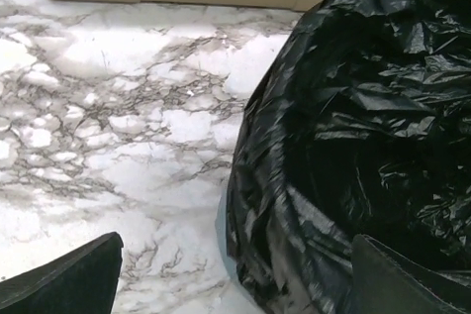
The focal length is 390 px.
Looking through the camera, the trash bag @ (405, 124) is about 0.238 m away.
The left-right offset of the trash bag @ (405, 124) with respect to the end effector is 0.100 m to the right.
